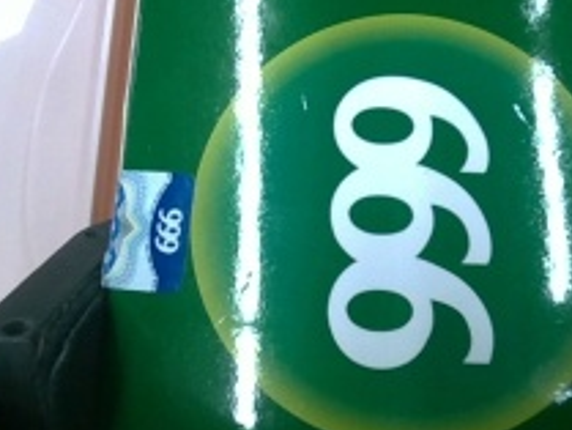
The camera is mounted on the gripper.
The surface at (179,75) — depth?
Options: 14.3 centimetres | 7.9 centimetres | 25.8 centimetres | 4.4 centimetres
7.9 centimetres
Let me know the depth of the surface at (176,335).
Options: 7.5 centimetres | 3.1 centimetres | 11.6 centimetres | 4.8 centimetres
7.5 centimetres
I'd like the distance from the camera to the surface at (488,83).
Options: 7.6 centimetres | 2.6 centimetres | 4.5 centimetres
7.6 centimetres
Checking: how far is the surface at (179,75) from the surface at (176,335)?
Options: 3.4 centimetres | 1.6 centimetres
3.4 centimetres
What's the depth to the surface at (507,225)?
Options: 3.9 centimetres | 2.0 centimetres | 7.4 centimetres | 14.2 centimetres
7.4 centimetres
What's the camera's distance to the surface at (359,351)?
Options: 7.3 centimetres | 4.9 centimetres
7.3 centimetres
